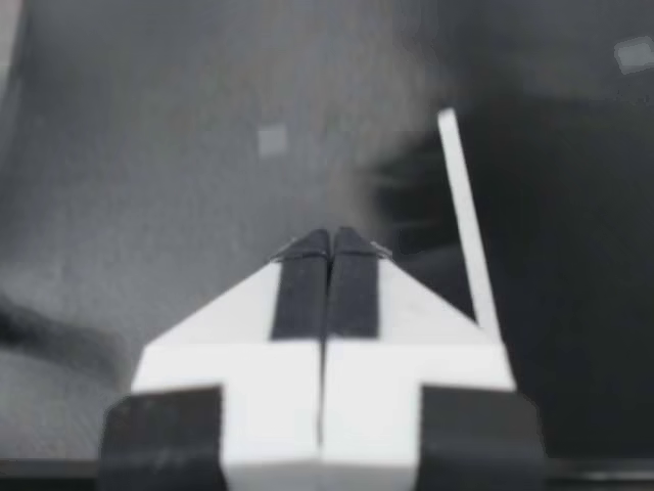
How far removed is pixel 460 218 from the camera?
13.61 inches

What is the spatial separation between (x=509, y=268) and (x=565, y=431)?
0.08 m

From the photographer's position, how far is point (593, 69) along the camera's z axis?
36.1 centimetres

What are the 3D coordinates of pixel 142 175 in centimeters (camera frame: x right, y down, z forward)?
(-11.7, -5.1, 42.0)

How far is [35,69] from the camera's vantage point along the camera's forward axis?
0.49 meters

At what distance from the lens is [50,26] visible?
0.51 m

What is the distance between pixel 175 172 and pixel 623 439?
0.29m

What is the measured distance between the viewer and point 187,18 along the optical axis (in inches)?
18.54

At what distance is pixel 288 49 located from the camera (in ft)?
1.41

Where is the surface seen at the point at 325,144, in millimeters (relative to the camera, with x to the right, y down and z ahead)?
(1, -66, 390)

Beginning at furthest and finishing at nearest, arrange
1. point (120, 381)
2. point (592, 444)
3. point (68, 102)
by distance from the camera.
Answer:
point (68, 102) → point (120, 381) → point (592, 444)

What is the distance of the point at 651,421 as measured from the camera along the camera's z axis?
0.922 ft

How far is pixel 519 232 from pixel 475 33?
0.14 metres

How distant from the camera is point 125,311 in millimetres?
381

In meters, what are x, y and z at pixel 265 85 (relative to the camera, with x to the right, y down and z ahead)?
(-0.038, -0.110, 0.423)

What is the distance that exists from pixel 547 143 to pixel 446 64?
8.2cm

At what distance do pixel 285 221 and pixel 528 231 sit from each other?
0.13 m

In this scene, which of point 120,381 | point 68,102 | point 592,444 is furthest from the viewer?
point 68,102

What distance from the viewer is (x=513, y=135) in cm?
35.7

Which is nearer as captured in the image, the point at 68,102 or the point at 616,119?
the point at 616,119

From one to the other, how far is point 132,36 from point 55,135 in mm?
93

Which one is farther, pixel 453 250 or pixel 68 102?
pixel 68 102

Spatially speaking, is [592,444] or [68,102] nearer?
[592,444]
